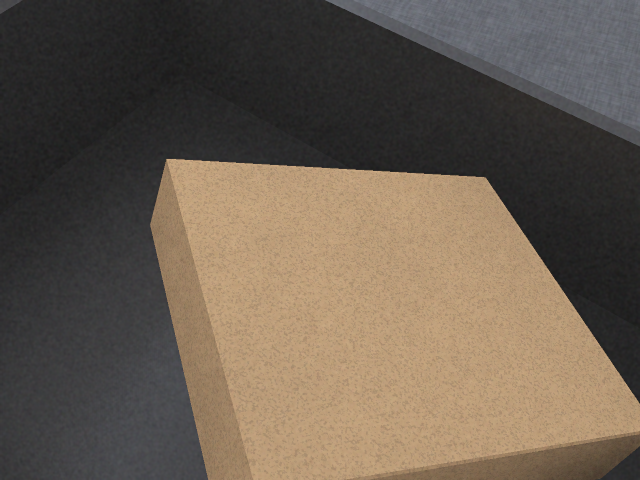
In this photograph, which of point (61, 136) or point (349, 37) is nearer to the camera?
point (349, 37)

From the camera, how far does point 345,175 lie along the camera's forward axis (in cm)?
30.7

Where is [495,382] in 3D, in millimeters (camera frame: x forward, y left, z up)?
(249, -61, -50)

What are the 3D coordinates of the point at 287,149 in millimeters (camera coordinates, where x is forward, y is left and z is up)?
(474, 22, 60)

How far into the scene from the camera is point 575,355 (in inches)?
10.77

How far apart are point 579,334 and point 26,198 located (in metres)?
0.334

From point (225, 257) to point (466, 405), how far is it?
95 mm

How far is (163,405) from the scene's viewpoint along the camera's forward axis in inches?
14.47

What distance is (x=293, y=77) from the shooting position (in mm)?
439

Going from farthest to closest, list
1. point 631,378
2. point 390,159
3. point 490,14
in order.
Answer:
point 490,14 > point 390,159 > point 631,378

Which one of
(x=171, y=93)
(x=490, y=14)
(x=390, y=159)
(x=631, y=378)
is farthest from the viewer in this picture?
(x=490, y=14)

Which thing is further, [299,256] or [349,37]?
[349,37]

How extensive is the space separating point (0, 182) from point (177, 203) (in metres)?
0.214

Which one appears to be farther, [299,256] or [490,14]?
[490,14]

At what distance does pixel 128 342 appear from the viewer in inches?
15.29

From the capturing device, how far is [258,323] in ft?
0.760

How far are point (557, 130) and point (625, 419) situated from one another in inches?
5.73

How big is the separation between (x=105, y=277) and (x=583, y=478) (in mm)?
273

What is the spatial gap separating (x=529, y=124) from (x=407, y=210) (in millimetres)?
92

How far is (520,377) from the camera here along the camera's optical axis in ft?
0.836

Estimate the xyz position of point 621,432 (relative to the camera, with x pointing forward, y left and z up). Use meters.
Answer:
(0.252, -0.106, -0.068)

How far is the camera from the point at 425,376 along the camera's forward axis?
240 millimetres

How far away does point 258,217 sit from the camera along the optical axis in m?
0.269
